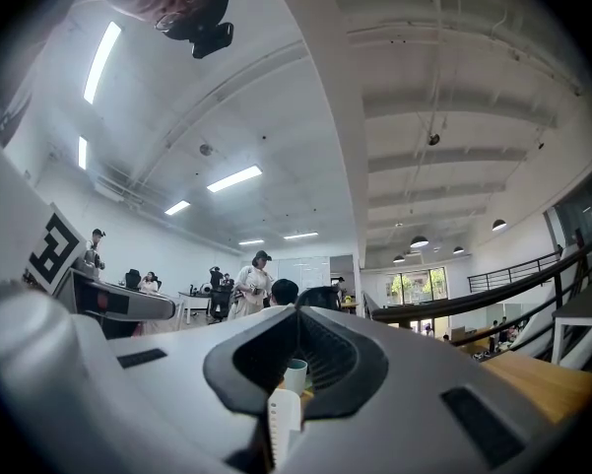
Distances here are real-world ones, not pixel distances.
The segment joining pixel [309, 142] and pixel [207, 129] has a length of 1.89 m.
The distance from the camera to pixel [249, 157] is 2.80 m.
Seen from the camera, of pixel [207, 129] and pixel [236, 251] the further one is pixel [236, 251].
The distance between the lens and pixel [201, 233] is 4.99 m.
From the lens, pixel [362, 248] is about 3.80 m away.
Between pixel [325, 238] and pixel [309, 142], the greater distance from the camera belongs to pixel [325, 238].
